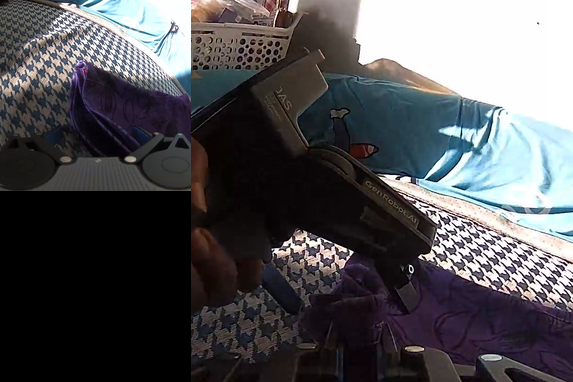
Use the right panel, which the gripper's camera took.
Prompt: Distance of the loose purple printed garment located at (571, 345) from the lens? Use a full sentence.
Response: The loose purple printed garment located at (571, 345) is at a depth of 26.0 centimeters.

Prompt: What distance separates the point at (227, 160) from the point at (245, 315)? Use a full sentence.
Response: Taking depth into account, the point at (227, 160) and the point at (245, 315) are 15.3 centimeters apart.

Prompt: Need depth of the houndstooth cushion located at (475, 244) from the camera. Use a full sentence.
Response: Measured from the camera, the houndstooth cushion located at (475, 244) is 45.0 centimeters away.

